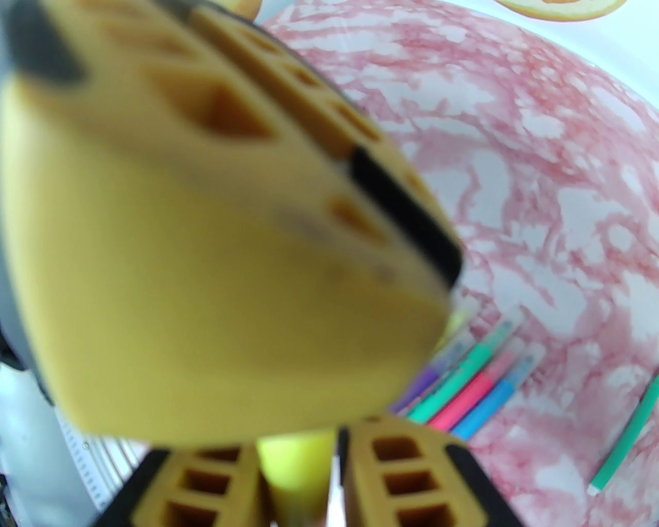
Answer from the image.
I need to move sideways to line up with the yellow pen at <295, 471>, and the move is 0.2 in to the left.
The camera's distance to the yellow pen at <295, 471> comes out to 2.1 in.
